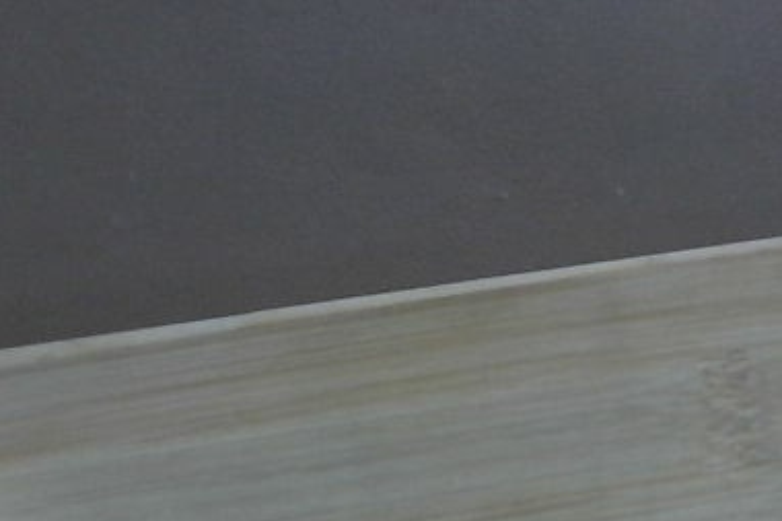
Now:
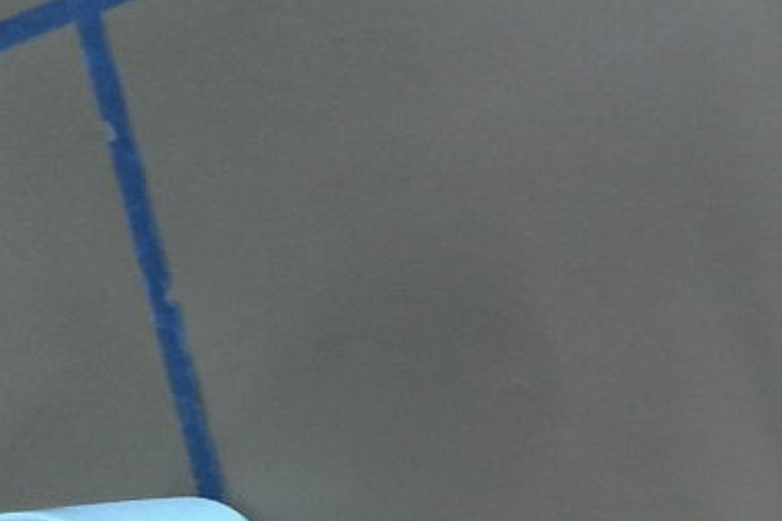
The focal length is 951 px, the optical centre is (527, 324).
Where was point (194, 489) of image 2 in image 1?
out of view
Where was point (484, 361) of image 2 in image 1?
out of view
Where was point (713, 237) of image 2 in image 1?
out of view
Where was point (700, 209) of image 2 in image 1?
out of view
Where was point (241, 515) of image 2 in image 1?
out of view
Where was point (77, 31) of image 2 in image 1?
out of view
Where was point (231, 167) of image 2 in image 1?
out of view
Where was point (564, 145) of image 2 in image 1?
out of view
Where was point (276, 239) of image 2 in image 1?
out of view
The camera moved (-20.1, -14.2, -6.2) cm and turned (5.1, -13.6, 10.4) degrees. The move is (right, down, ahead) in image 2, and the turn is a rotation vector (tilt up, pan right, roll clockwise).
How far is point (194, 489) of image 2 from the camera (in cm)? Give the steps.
Same point in image 1: out of view, so can't triangulate
Estimated depth: about 31.0 cm
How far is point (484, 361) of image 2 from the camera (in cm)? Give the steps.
Same point in image 1: out of view, so can't triangulate
Estimated depth: about 29.6 cm
